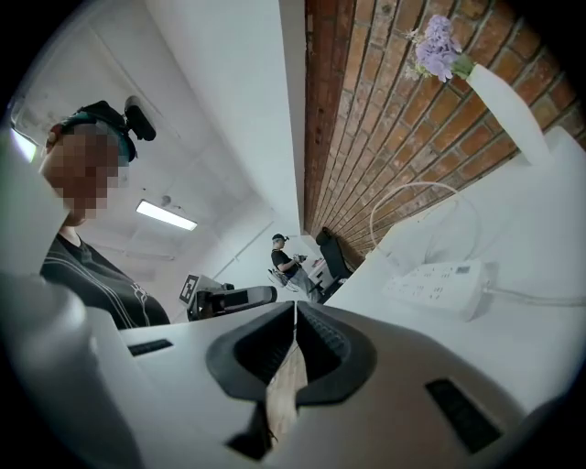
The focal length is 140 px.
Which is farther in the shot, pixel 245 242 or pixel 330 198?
pixel 245 242

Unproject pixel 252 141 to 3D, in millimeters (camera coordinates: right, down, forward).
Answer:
(-356, -798, 1027)

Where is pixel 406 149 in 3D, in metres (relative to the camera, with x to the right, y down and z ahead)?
(0.392, -0.298, 0.360)

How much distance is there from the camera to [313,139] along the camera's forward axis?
708 millimetres

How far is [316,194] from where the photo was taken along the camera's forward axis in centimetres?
124.4

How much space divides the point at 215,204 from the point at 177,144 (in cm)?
160.3

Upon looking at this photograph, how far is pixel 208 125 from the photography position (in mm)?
1459

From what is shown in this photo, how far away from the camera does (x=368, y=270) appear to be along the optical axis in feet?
1.77

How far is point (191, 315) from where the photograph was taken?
0.557 feet

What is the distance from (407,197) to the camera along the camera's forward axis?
493 mm

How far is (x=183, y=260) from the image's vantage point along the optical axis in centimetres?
300.2

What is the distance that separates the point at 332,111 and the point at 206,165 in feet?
7.64

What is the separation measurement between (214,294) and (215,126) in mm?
2283

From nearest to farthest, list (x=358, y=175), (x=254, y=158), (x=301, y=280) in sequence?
1. (x=358, y=175)
2. (x=254, y=158)
3. (x=301, y=280)

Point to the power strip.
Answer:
[440, 286]

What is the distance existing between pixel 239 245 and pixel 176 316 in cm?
266.8

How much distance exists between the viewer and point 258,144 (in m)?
0.97

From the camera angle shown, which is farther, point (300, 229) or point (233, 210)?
point (233, 210)
